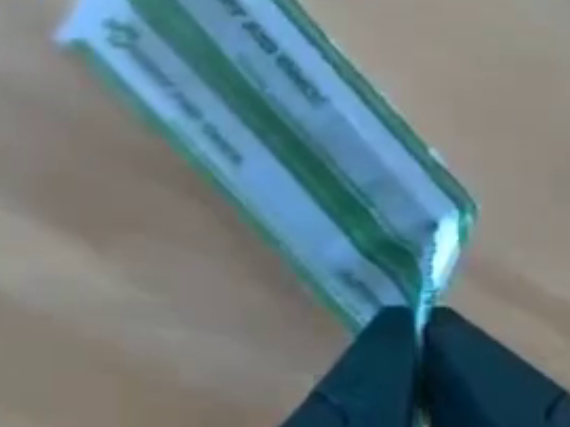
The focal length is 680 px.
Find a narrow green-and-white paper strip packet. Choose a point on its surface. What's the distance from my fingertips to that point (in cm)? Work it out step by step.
Where the fingertips would meet: pixel (427, 332), depth ≈ 10.9 cm
Narrow green-and-white paper strip packet: pixel (190, 32), depth ≈ 10.3 cm
Forward = object depth - fingertip depth = 10.3 - 10.9 = -0.6 cm
Right of the fingertips ≈ -3.6 cm
Down from the fingertips ≈ -4.6 cm
Distance = sqrt(forward^2 + right^2 + down^2) = sqrt((-0.6)^2 + (-3.6)^2 + (-4.6)^2) = 5.9 cm
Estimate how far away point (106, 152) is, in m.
0.110
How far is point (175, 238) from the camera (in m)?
0.117
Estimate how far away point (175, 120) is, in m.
0.109
